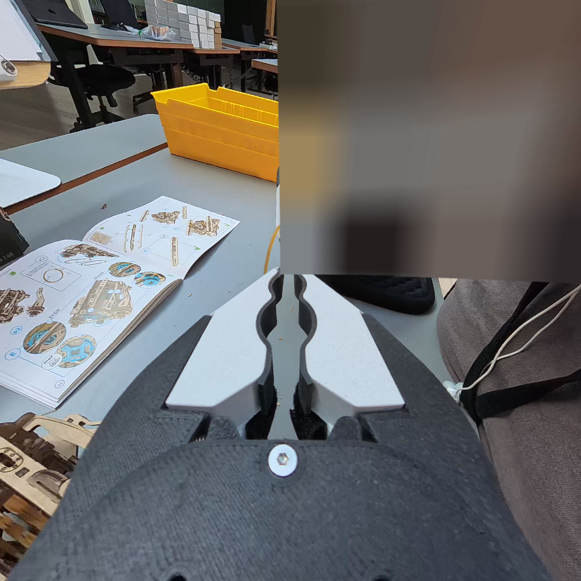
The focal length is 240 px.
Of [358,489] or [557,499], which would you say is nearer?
[358,489]

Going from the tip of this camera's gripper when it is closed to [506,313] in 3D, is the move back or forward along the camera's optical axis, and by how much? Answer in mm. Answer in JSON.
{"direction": "forward", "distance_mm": 63}

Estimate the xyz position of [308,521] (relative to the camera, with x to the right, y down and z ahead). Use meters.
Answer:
(0.003, 0.040, 0.042)

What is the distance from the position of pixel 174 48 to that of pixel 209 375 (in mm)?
3190

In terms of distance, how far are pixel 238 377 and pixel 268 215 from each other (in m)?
0.381

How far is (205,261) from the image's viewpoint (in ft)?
1.033

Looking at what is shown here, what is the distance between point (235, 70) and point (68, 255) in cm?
516.6

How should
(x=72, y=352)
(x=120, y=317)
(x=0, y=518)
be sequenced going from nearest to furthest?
(x=0, y=518) < (x=72, y=352) < (x=120, y=317)

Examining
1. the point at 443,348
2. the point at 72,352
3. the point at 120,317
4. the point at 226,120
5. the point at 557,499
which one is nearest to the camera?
the point at 557,499

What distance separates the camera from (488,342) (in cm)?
23.0

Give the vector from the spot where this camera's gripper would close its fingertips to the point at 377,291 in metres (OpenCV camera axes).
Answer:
(0.108, 0.016, 0.149)

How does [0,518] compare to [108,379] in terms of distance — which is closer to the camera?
[0,518]

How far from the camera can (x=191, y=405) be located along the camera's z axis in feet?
0.212

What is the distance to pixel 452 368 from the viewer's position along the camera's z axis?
0.259m

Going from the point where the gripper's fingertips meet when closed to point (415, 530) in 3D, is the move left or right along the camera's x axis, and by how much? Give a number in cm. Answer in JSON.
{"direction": "right", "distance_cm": 2.2}

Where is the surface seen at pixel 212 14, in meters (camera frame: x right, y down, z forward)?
(-0.792, -2.796, 2.468)

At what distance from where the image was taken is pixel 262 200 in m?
0.450

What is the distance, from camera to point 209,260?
31.9 cm

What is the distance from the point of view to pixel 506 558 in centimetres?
4.1

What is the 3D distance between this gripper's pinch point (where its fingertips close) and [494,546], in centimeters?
13.1

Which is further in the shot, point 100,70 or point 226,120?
point 100,70

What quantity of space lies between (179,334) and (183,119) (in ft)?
1.438

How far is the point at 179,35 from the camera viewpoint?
2.341 meters

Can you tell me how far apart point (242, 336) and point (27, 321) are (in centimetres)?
25.0

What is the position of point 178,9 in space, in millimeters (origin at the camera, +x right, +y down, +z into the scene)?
(-1028, -2571, 2228)

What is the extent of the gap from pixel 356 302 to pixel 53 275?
0.327 meters

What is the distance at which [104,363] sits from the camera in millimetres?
208
